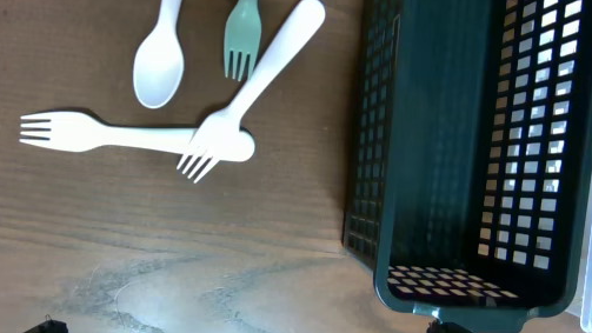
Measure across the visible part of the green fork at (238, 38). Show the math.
Physical span ≈ 2.6 cm
Endpoints: (224, 38), (260, 38)
Span in the image = 260 - 224 = 36 px
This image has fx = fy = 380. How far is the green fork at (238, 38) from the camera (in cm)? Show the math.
Distance from the camera = focal length × physical span / span in the image = 380 × 2.6 / 36 = 27.4 cm
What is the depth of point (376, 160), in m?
0.237
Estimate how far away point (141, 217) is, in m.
0.274
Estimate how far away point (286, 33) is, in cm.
27.3
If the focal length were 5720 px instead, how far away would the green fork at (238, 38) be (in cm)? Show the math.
Distance from the camera = focal length × physical span / span in the image = 5720 × 2.6 / 36 = 413.1 cm
